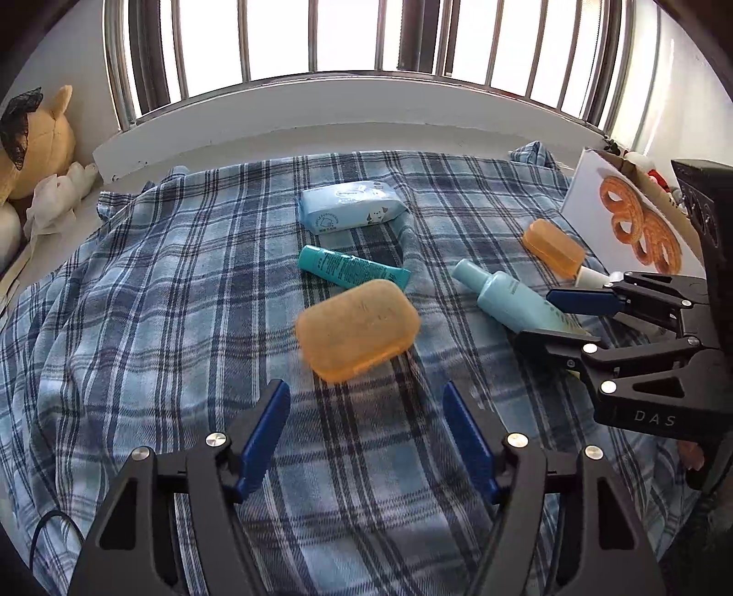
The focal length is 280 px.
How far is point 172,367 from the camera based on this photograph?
0.453 ft

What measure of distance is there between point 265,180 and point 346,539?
30.7 centimetres

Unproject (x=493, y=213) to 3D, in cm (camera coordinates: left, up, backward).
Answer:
(-12.6, 9.5, -24.8)

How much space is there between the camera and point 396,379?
0.14m

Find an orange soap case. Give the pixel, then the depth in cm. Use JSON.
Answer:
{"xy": [358, 330], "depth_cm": 13.2}

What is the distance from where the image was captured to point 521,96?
0.42m

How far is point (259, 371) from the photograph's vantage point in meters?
0.14

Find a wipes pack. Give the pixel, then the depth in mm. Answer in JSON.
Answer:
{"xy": [353, 211], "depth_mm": 205}

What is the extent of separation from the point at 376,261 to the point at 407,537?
0.17 meters

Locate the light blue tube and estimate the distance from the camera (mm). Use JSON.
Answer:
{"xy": [513, 298], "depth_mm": 151}

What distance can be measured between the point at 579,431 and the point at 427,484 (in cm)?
10.2

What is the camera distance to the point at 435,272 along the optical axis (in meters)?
0.19

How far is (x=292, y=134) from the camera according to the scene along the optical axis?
375 millimetres

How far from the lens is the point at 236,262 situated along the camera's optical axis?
0.629ft

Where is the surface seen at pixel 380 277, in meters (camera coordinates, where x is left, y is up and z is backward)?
(-0.009, 0.020, -0.172)

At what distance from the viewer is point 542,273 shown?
0.20 metres

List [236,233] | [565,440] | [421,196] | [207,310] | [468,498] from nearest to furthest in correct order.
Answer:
1. [468,498]
2. [565,440]
3. [207,310]
4. [236,233]
5. [421,196]

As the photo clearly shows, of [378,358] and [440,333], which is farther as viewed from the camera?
[440,333]

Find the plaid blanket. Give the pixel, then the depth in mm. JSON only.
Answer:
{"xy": [160, 298], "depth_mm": 163}

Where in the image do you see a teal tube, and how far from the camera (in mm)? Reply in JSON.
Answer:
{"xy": [353, 271], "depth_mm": 172}

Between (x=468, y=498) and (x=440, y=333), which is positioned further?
(x=440, y=333)

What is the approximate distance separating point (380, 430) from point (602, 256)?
278 millimetres
